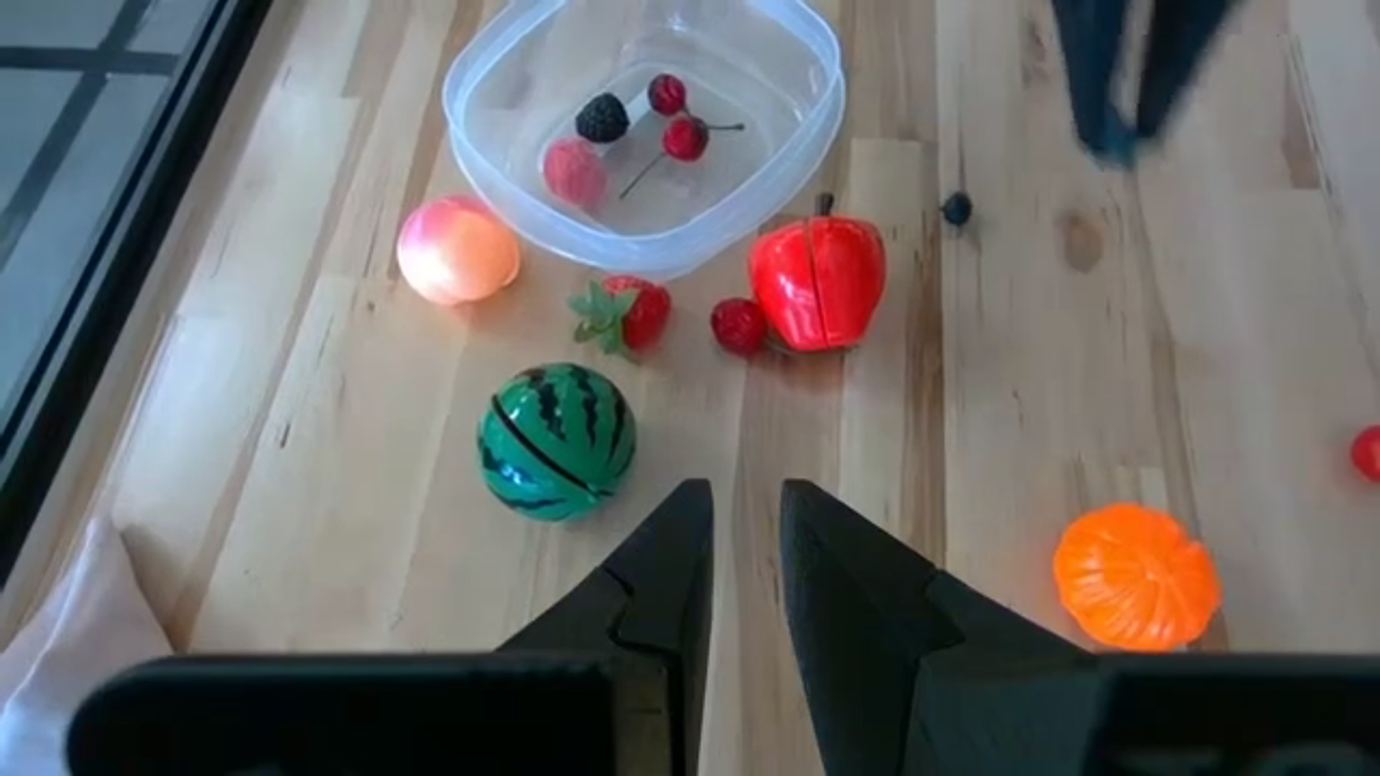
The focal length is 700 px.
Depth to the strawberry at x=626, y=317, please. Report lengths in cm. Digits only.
30.5

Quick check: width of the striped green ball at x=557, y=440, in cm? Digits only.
5.9

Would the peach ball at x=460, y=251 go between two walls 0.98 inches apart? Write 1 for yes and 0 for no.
0

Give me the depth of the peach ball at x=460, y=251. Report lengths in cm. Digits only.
31.0

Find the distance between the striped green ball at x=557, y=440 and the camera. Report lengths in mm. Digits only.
251

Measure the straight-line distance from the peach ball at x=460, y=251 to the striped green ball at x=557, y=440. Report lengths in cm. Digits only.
11.4

